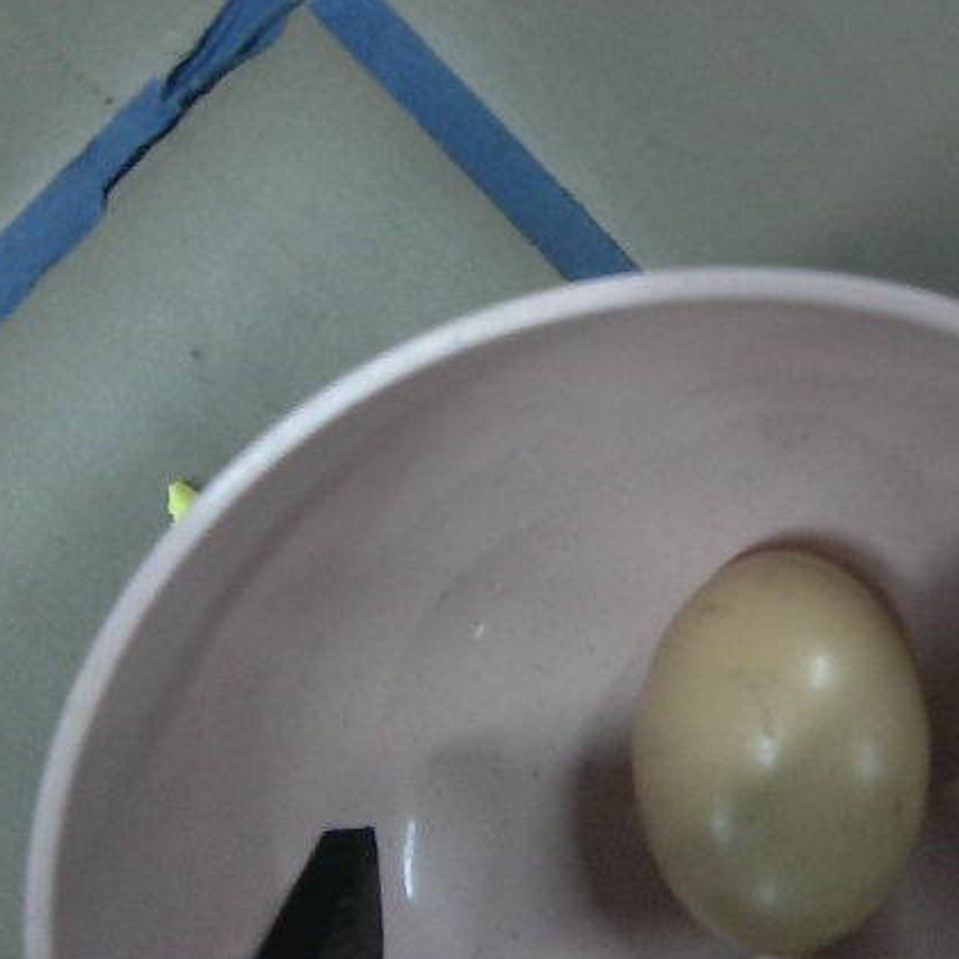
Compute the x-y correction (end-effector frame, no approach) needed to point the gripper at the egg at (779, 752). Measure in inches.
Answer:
Right by 0.4 inches and up by 0.9 inches
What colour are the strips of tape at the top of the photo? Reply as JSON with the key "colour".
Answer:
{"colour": "blue"}
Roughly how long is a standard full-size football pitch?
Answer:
About 100 to 110 metres
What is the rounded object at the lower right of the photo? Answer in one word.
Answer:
Egg
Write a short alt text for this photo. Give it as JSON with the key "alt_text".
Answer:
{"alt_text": "A tan egg resting in a pale pink bowl on a grey-green surface marked with strips of blue tape, with a dark gripper tip at the bottom edge."}
